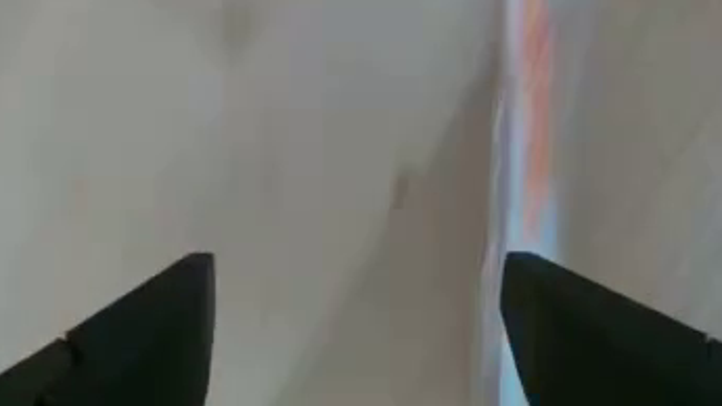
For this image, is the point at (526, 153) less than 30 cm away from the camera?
yep
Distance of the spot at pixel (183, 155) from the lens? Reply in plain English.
Measured from the camera, the spot at pixel (183, 155) is 15 cm away.
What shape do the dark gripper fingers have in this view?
Angular wedges with slanted edges
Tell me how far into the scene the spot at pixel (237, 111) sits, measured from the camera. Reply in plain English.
In this image, the depth of the spot at pixel (237, 111) is roughly 15 cm.
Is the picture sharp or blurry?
Quite blurry
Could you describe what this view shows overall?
Two dark gripper fingers reach in from the lower corners over a pale, greyish surface with soft shadows. A blurry upright strip with whitish, pale blue and orange tones runs along the right side, partly behind the right finger. It isn't clear what that strip is.
